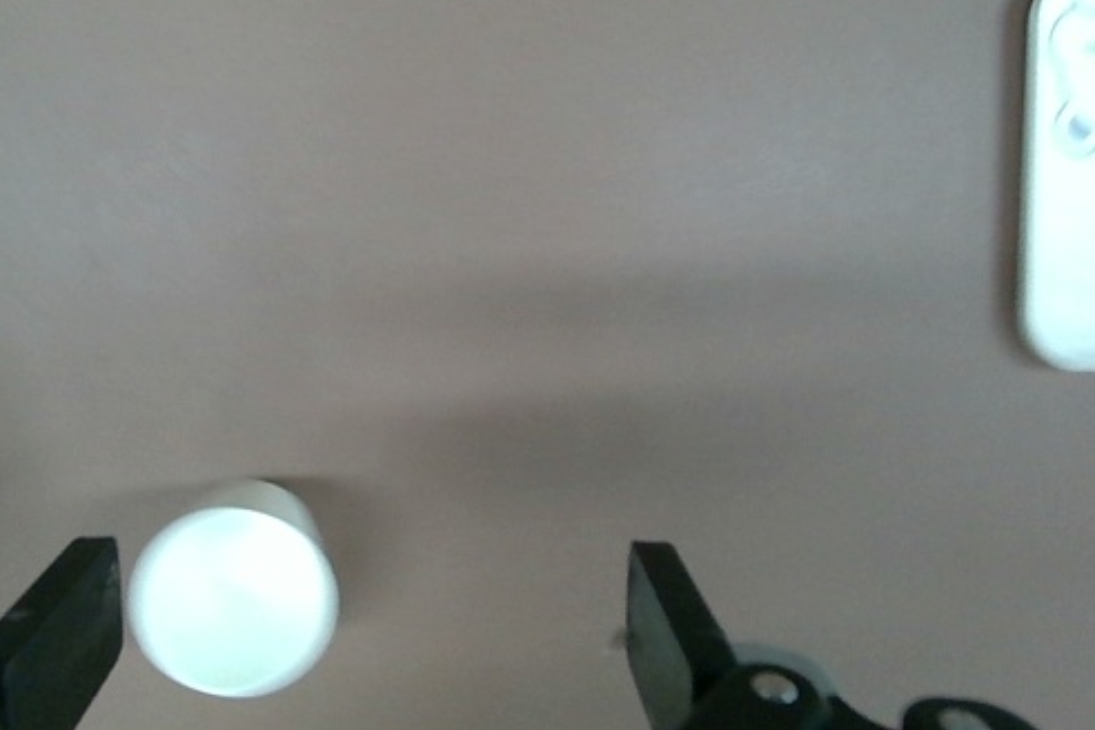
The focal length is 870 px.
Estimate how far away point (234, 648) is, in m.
0.347
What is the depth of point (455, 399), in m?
0.442
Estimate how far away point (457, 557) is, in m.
0.444
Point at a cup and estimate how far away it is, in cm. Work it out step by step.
Position in the image: (237, 593)
Edge pixels: (138, 645), (323, 552)
Size in the image = √((323 - 138)² + (645 - 552)²) = 207 px
True size ≈ 8.2 cm
Distance = focal length × true size / size in the image = 870 × 8.2 / 207 = 34.5 cm
